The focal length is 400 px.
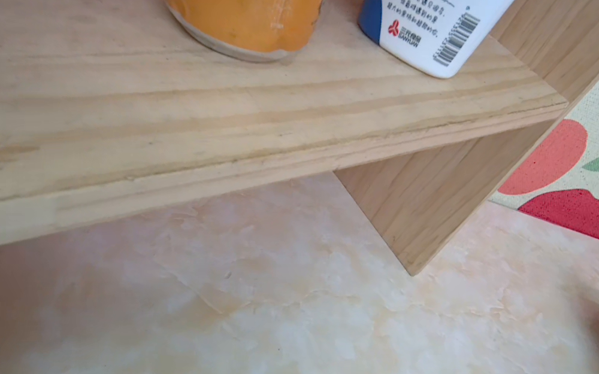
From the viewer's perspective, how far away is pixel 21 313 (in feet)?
0.908

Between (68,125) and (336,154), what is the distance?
9.0 centimetres

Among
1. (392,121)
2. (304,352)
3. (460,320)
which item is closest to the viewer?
(392,121)

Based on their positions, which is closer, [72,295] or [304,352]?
[72,295]

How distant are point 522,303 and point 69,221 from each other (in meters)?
0.492

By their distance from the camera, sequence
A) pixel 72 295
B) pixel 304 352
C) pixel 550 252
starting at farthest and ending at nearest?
pixel 550 252, pixel 304 352, pixel 72 295

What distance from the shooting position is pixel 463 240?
50.2 centimetres

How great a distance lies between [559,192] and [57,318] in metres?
0.663

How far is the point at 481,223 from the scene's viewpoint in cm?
53.9

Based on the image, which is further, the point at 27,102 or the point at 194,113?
the point at 194,113

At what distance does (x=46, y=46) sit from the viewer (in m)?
0.133

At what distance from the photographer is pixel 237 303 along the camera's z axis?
0.337m

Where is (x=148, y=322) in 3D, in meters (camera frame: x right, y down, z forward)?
(-0.114, 0.097, 0.301)

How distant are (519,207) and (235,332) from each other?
51.8 centimetres

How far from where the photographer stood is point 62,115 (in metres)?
0.116

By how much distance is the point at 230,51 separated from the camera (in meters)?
0.162

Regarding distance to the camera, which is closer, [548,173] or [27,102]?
[27,102]

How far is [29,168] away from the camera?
0.101 m

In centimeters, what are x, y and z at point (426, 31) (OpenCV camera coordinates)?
(6.5, -7.4, 21.0)

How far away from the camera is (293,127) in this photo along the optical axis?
150 millimetres

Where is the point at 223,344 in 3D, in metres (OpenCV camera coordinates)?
(-0.060, 0.116, 0.309)

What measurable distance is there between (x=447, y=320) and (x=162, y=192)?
0.367 meters

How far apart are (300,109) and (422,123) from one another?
0.064m
